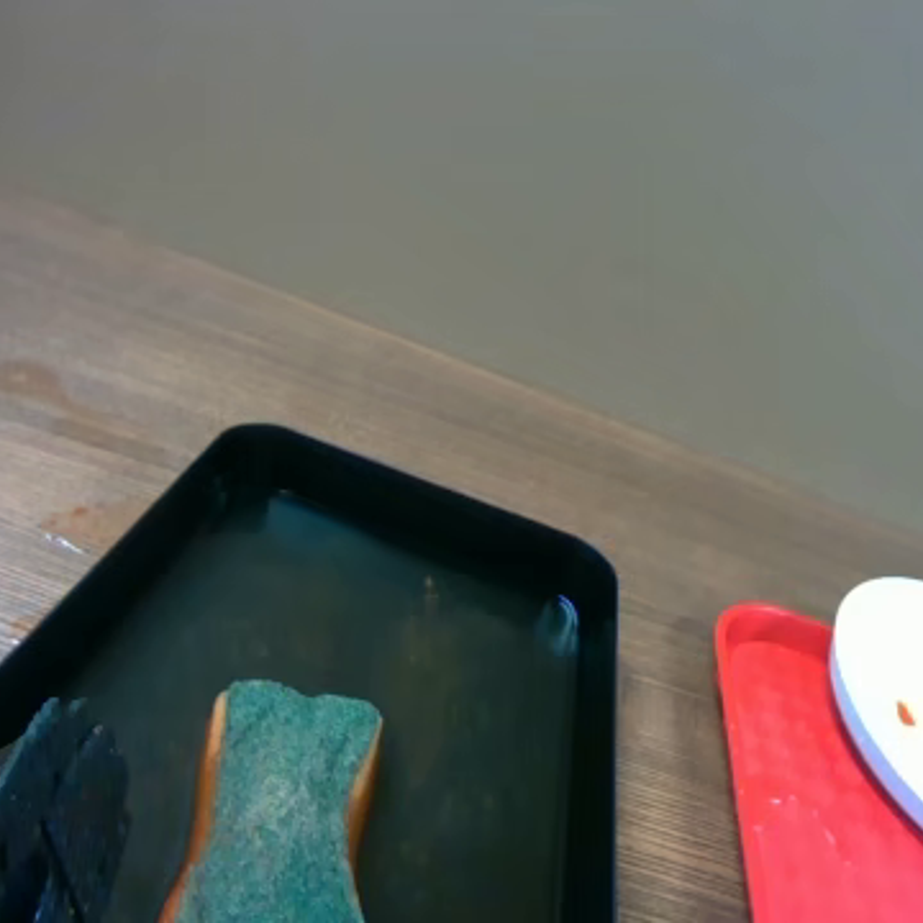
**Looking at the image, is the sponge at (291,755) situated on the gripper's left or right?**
Left!

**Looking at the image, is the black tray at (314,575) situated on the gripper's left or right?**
Left!

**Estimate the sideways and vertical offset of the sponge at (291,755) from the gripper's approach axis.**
The gripper should go 7.4 cm left and 11.7 cm down.

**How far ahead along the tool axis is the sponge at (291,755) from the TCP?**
Around 11.5 cm to go.

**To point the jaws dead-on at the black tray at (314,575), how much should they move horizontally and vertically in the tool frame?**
Go 9.6 cm left and 12.8 cm down.

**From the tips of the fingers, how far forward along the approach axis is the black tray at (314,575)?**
22.8 cm along the approach axis.

